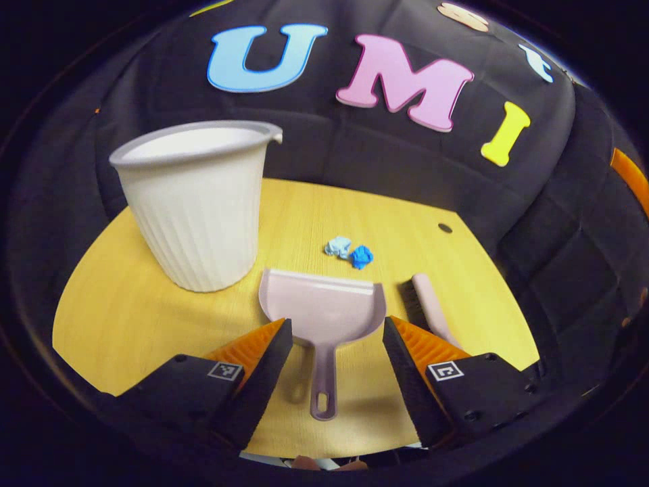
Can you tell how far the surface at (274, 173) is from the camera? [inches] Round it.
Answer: 23 in
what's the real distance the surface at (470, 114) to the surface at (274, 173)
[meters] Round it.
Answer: 0.63 m
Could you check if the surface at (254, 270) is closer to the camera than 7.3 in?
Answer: no
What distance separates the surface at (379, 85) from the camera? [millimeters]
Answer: 388 mm
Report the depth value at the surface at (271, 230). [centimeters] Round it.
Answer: 48 cm
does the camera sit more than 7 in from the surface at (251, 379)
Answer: no
